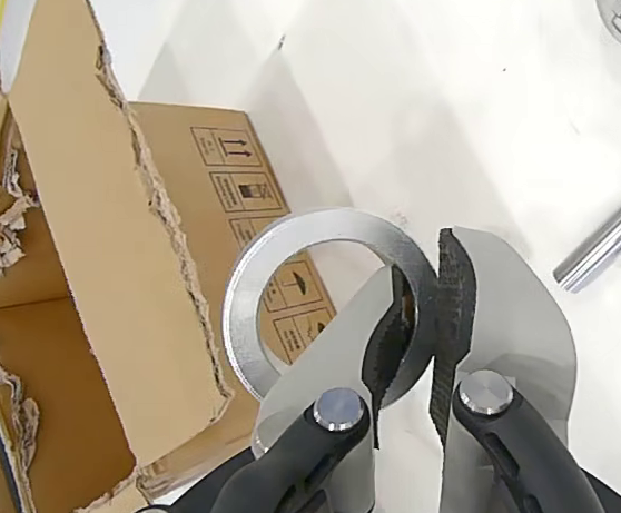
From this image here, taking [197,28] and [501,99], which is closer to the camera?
[501,99]

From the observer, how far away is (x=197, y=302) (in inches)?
8.27

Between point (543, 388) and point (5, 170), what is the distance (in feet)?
1.305

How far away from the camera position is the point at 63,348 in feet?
1.900

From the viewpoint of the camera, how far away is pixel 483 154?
11.00 inches

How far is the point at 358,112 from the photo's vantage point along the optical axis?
13.73 inches

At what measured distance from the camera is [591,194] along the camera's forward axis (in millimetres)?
234

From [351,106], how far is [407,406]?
0.678 feet

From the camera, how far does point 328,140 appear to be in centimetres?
37.6

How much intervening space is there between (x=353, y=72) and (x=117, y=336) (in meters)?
0.209

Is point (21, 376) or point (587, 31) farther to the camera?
point (21, 376)

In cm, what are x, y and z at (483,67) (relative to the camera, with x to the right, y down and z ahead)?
(8.7, -10.1, 27.1)

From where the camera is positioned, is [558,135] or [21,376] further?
[21,376]

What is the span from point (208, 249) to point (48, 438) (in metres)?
0.312

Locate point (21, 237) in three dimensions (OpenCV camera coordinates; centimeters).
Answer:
(-22.6, -1.5, 46.7)

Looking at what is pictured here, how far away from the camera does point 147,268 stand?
0.237 metres

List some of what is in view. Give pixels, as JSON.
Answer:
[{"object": "ring", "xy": [333, 233]}]

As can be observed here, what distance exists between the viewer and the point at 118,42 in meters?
2.174
